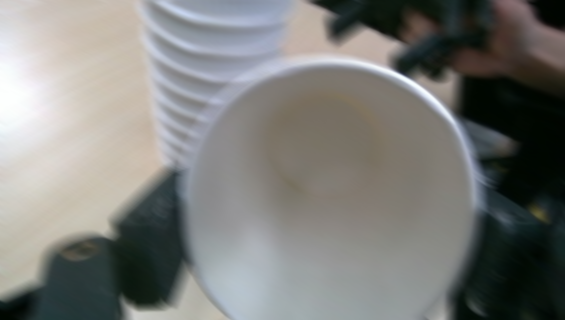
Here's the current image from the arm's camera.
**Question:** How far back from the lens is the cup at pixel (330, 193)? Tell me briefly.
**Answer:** Roughly 135mm.

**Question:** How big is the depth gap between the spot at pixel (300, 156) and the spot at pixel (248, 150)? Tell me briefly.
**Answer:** The spot at pixel (300, 156) is 25mm farther back.

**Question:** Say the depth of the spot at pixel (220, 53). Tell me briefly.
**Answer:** Roughly 140mm.

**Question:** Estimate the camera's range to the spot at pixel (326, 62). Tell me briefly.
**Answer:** The depth is 64mm.

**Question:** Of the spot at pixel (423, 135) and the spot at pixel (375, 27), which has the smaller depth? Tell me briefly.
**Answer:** The spot at pixel (423, 135).

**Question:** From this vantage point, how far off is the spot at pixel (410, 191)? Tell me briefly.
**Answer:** It's about 92mm away.

